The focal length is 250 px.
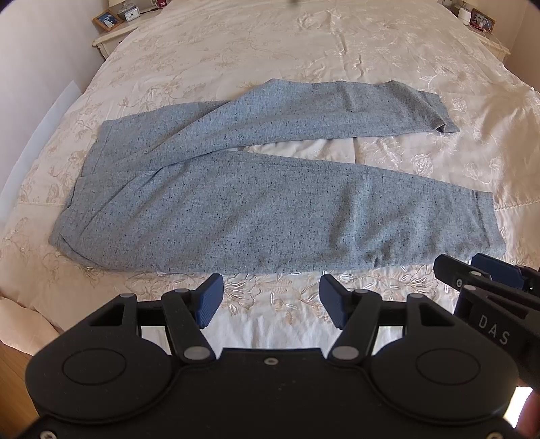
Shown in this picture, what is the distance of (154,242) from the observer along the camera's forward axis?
0.362 meters

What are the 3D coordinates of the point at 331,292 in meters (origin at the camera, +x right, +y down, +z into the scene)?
(0.028, 0.035, 0.117)

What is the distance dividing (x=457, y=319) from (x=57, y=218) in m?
0.626

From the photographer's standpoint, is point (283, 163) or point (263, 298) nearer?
point (263, 298)

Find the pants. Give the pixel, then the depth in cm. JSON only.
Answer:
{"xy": [270, 216], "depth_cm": 37.3}

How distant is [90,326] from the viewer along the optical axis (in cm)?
6.0

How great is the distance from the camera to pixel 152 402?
0.040 m

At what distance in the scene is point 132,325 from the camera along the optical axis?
0.069 m

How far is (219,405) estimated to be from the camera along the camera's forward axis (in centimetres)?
4.3

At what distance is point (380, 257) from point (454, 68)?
0.754m

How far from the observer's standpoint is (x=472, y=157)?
1.357 feet

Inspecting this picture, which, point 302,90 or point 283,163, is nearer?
point 283,163

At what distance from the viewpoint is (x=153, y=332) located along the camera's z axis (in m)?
0.299

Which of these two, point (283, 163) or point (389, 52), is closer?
point (283, 163)

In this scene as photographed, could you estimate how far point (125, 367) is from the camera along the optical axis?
48 mm

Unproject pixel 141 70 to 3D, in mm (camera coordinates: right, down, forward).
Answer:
(-439, -498, 639)

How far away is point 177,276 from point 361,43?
0.842 meters

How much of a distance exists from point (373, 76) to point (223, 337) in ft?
2.190

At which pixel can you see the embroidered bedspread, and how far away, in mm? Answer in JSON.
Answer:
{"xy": [304, 51], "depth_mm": 613}
